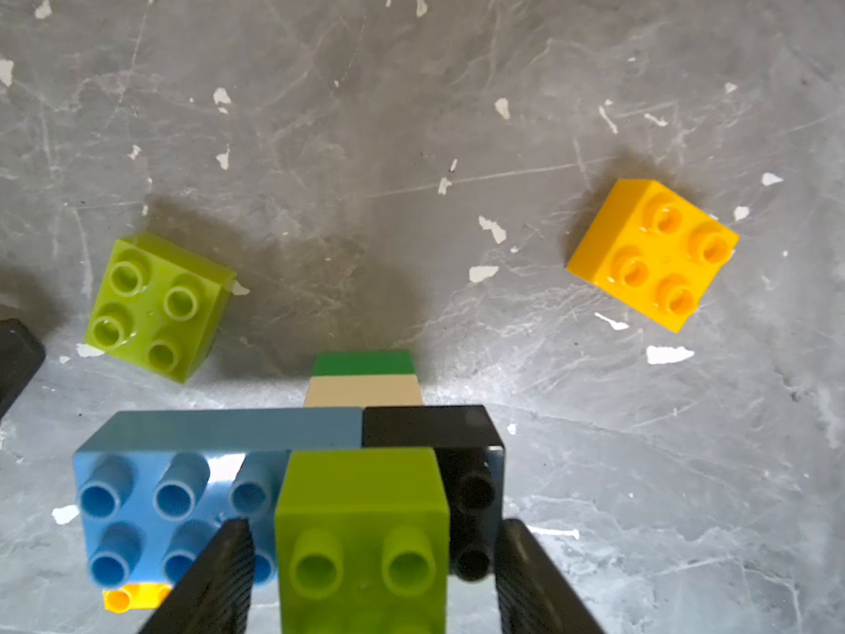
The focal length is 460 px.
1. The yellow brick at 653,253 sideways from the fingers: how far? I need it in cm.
Approximately 8.2cm to the right.
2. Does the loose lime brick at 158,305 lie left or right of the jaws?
Left, no doubt.
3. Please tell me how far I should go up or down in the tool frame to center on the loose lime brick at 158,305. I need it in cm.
Move 2.0cm up.
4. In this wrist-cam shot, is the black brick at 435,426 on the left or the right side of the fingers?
Right, as far as I can tell.
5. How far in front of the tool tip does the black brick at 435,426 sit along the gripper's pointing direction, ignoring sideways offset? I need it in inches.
I'd say 0.8in.
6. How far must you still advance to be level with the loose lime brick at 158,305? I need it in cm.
Something like 5.5cm.
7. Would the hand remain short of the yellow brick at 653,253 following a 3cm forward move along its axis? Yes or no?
Yes.
